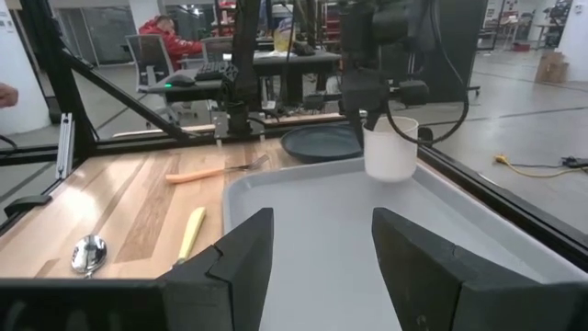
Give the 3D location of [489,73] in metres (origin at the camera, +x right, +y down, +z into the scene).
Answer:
(3.411, -1.664, 5.197)

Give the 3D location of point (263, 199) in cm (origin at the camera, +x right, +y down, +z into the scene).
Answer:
(-5.2, 5.2, 49.3)

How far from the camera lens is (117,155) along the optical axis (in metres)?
0.700

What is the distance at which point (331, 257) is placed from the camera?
36.3 centimetres

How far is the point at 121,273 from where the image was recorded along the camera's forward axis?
1.159 ft

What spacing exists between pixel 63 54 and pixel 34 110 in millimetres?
3974

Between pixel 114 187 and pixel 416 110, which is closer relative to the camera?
pixel 114 187

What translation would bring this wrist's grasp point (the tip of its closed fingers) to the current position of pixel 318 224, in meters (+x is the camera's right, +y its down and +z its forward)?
(0.023, 0.062, 0.316)

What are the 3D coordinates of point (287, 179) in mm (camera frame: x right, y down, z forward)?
(-14, 21, 550)

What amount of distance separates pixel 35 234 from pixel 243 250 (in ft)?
1.692

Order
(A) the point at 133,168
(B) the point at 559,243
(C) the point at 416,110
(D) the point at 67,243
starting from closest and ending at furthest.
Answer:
(B) the point at 559,243, (D) the point at 67,243, (A) the point at 133,168, (C) the point at 416,110

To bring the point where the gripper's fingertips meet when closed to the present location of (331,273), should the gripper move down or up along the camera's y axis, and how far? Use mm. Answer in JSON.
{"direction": "down", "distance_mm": 101}

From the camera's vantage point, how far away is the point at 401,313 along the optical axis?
0.085m

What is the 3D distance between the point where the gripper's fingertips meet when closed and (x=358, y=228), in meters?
0.321

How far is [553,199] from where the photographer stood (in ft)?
6.604

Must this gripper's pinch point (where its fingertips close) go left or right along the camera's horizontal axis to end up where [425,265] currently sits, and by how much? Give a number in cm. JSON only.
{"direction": "right", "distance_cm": 2.1}

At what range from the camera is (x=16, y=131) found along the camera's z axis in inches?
136.97

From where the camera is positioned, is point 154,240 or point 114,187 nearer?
point 154,240

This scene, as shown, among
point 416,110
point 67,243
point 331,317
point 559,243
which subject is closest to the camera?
point 331,317

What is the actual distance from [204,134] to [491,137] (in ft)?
10.768

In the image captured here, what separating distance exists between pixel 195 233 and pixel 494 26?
595.9cm

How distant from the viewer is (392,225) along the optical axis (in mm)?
89

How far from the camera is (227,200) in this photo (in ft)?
1.479

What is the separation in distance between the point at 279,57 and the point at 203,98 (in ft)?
1.153

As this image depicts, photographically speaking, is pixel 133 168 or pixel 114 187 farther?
pixel 133 168

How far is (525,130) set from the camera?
323.8cm

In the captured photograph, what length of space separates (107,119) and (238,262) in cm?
388.6
